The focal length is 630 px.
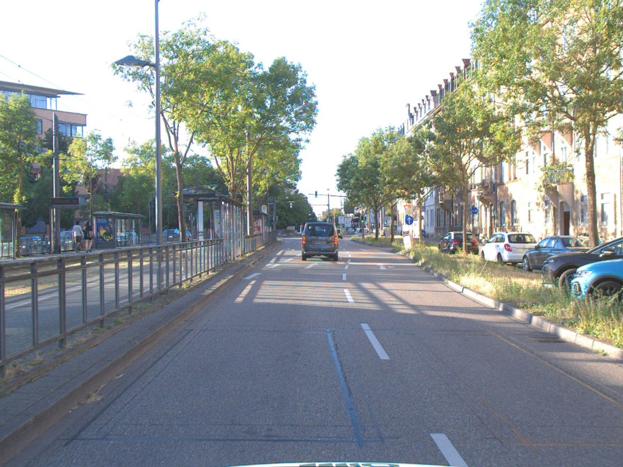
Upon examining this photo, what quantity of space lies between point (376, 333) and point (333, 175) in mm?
58474

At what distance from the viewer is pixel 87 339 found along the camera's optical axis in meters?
7.34

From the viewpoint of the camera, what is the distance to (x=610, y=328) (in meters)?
8.88

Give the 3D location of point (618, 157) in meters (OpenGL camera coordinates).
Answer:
(16.56, 3.91, -33.80)

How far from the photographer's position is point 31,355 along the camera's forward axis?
6.47m

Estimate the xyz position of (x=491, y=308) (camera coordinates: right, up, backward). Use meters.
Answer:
(3.65, -1.44, -12.70)

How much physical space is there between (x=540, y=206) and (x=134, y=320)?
40430 mm

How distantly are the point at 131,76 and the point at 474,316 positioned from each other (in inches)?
490

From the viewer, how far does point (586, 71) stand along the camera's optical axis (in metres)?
15.1

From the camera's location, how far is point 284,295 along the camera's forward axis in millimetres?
14551

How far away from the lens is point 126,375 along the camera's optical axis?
647 centimetres

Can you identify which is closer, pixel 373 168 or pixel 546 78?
pixel 546 78

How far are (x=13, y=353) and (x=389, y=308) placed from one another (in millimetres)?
8023

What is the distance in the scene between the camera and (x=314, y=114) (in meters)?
34.0

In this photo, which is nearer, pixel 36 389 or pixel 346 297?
pixel 36 389

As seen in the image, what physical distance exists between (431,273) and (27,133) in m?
22.2

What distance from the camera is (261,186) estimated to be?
5694 cm

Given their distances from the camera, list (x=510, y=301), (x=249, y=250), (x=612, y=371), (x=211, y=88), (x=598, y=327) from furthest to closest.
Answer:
(x=249, y=250)
(x=211, y=88)
(x=510, y=301)
(x=598, y=327)
(x=612, y=371)

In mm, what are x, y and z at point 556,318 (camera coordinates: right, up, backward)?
(3970, -1319, -10178)

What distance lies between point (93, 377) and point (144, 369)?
916 mm

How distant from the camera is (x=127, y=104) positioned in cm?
1815

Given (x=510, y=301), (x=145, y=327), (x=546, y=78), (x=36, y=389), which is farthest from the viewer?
(x=546, y=78)
